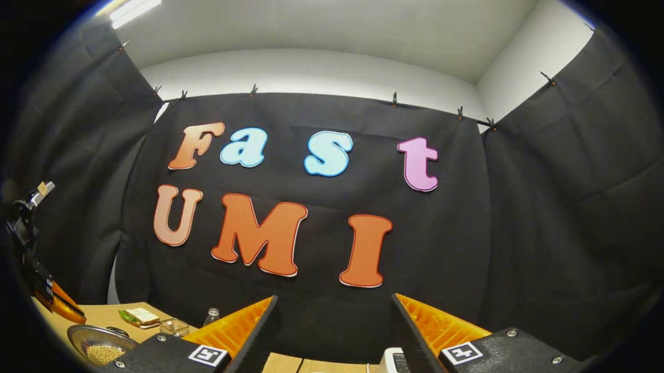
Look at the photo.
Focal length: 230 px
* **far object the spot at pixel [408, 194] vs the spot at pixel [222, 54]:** spot at pixel [222, 54]
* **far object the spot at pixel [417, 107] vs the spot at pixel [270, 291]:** spot at pixel [417, 107]
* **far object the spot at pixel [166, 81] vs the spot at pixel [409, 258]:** spot at pixel [166, 81]
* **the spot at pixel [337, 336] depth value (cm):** 61.9
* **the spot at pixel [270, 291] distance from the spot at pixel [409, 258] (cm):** 50.3
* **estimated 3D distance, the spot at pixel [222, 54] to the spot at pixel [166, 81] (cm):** 83.6
